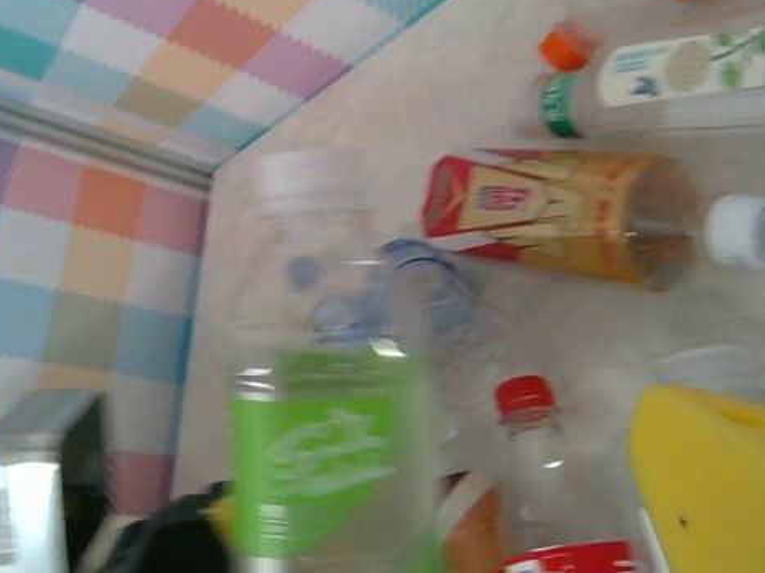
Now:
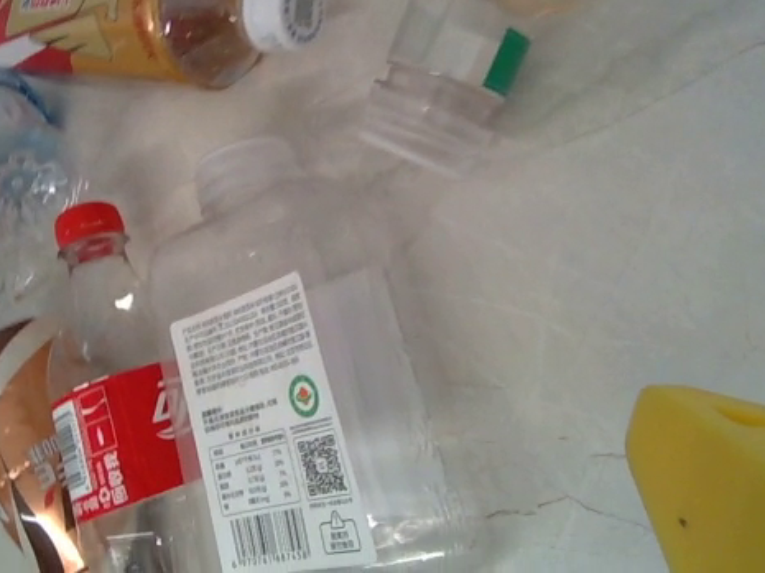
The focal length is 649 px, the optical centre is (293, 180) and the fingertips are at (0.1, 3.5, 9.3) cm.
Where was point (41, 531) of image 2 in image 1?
out of view
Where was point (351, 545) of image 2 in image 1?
out of view
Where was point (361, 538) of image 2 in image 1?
out of view
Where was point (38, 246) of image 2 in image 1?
[467, 405]
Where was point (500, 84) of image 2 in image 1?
out of view
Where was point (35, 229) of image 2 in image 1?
[468, 391]
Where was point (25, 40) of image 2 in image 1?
[477, 234]
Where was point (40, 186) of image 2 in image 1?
[479, 356]
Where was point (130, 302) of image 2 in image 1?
[563, 469]
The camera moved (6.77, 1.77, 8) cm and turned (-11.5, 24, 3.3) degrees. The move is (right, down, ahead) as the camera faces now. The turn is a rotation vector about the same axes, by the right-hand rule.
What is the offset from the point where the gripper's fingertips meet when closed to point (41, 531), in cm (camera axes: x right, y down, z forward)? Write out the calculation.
Match in image 1: out of view, so can't triangulate
Estimated depth ≈ 26.6 cm
Right of the camera ≈ -10.4 cm
Down from the camera ≈ 14.6 cm
Offset = (right, down, depth) − fingertips = (-10.4, 14.6, 26.6) − (0.1, 3.5, 9.3) = (-10.5, 11.1, 17.3) cm
Is that point where the fingertips would close? no
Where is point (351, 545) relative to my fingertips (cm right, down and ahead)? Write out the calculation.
Match in image 1: out of view, so can't triangulate
Estimated depth ≈ 18.1 cm
Right of the camera = (x − centre x) × depth / focal length = (351 − 293) × 18.1 / 649 = 1.6 cm
Down from the camera = (y − centre y) × depth / focal length = (545 − 180) × 18.1 / 649 = 10.2 cm
Offset = (right, down, depth) − fingertips = (1.6, 10.2, 18.1) − (0.1, 3.5, 9.3) = (1.5, 6.7, 8.8) cm
Is that point where the fingertips would close? no
